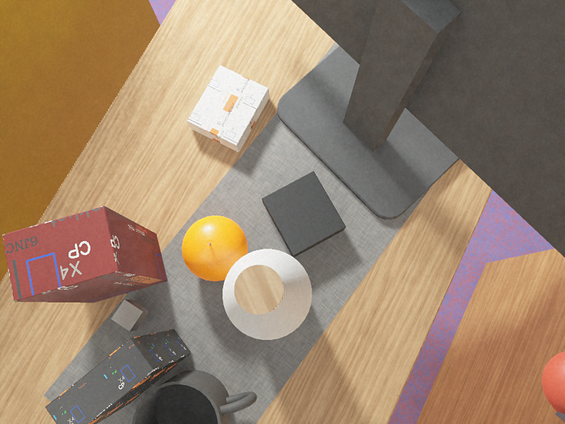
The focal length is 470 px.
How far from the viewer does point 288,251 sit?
59.3 centimetres

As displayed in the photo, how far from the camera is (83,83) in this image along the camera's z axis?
0.879 m

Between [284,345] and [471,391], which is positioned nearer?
[284,345]

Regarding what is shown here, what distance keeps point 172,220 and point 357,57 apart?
0.299 m

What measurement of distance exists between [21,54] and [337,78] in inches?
18.68

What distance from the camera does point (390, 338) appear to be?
57.1 centimetres

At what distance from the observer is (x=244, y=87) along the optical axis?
607 millimetres

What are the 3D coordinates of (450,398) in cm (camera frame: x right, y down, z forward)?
(44.9, 49.8, 126.2)

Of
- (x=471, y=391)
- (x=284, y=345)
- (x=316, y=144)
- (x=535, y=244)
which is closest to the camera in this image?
(x=284, y=345)

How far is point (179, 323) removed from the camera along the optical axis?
1.895ft

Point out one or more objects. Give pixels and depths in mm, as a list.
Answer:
- cube (130,315): 554 mm
- box (303,214): 573 mm

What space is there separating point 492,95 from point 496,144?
2.41 inches

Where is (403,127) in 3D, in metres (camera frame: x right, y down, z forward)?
(0.157, -0.110, 0.612)

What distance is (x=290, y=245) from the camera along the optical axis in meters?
0.566

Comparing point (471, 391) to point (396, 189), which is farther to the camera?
point (471, 391)

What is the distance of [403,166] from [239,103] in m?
0.225

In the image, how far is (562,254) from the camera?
47.9 cm

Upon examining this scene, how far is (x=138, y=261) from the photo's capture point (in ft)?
1.589
